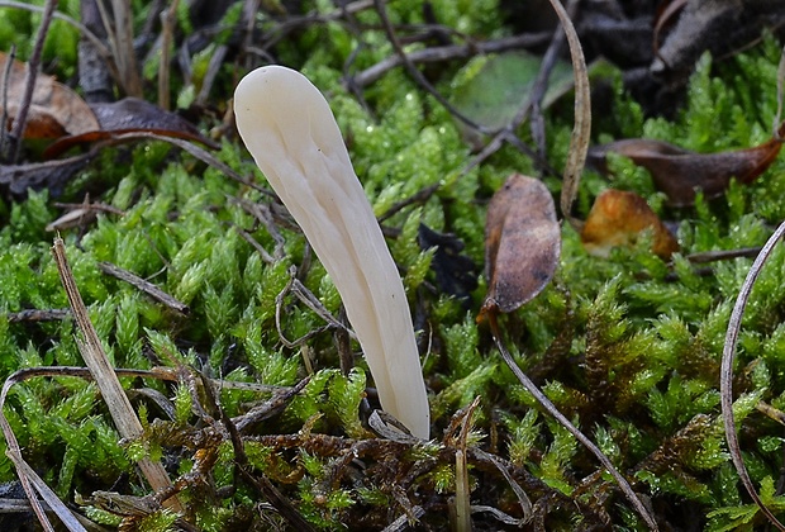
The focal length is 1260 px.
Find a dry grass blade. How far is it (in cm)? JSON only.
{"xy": [108, 375], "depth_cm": 12.7}
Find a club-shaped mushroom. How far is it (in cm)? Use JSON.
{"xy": [336, 226], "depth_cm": 11.8}
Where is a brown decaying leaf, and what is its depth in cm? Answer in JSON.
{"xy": [691, 165], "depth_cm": 16.9}
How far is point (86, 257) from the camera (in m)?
0.148
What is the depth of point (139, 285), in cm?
14.6
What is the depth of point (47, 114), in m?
0.173
